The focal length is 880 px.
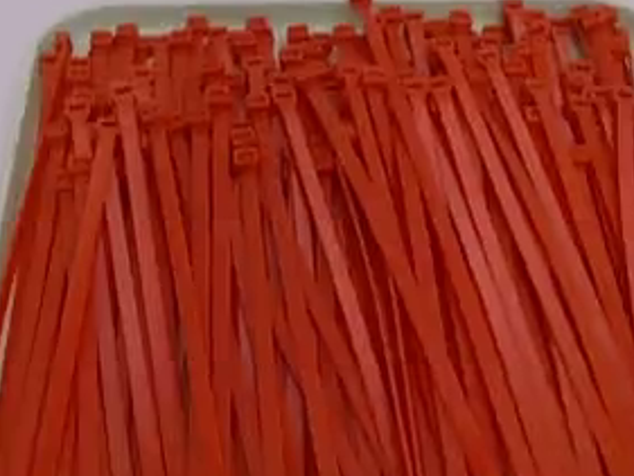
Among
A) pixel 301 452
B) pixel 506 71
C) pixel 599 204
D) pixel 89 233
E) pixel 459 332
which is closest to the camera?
pixel 301 452

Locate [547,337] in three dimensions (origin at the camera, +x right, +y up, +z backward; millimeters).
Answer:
(71, -31, -274)

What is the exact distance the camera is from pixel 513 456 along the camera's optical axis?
243 millimetres

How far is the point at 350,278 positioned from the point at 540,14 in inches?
6.60

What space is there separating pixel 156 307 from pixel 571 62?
0.678ft

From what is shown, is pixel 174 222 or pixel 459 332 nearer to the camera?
pixel 459 332

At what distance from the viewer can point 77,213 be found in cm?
29.9

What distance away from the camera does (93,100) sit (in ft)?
1.11

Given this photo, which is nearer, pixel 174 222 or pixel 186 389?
pixel 186 389

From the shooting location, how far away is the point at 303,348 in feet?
0.87

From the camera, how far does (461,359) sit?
0.26 metres

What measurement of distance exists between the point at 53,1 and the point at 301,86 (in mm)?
136

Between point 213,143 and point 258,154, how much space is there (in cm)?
1.9

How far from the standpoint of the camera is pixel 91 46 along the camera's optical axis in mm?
366

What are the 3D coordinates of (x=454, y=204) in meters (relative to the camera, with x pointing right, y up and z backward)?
(0.046, 0.011, -0.303)

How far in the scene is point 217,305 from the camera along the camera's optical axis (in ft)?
0.91

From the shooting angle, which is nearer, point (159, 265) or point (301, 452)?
point (301, 452)

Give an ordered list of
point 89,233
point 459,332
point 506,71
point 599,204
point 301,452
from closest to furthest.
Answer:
point 301,452 < point 459,332 < point 89,233 < point 599,204 < point 506,71

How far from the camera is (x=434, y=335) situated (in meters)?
0.27

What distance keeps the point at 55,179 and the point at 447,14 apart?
186 mm

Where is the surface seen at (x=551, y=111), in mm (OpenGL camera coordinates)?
(86, 46, -331)

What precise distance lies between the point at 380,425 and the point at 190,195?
0.11m

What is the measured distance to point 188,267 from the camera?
28.5 cm
